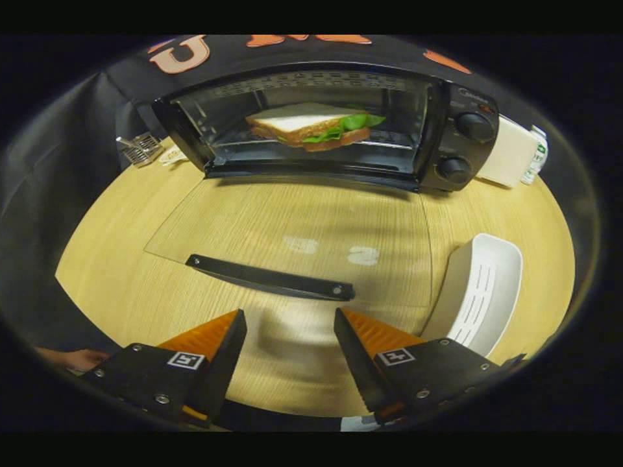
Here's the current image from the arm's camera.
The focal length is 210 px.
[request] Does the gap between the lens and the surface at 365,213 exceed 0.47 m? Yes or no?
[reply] no
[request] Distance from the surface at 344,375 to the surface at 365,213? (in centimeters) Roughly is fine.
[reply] approx. 20 cm
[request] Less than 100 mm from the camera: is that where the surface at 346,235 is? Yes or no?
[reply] no
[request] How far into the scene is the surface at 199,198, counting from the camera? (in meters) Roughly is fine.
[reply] approx. 0.30 m
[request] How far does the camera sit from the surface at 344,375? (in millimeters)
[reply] approx. 140 mm
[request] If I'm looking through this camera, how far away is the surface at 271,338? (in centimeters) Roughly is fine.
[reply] approx. 17 cm
